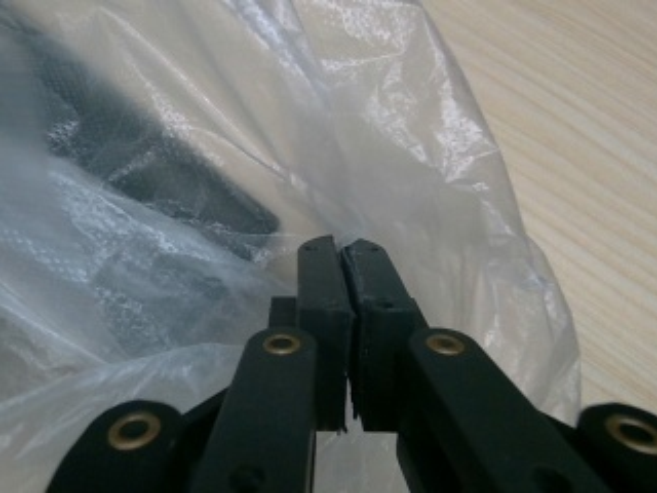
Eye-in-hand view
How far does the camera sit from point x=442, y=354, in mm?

The camera is 70 millimeters from point x=442, y=354.

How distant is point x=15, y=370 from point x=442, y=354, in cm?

12 centimeters or so.

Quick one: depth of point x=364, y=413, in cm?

The depth is 8 centimeters.

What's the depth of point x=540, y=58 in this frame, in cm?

The camera is 22 centimeters from point x=540, y=58.

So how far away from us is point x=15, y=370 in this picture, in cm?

12 centimeters.

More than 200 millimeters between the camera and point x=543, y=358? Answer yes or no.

no

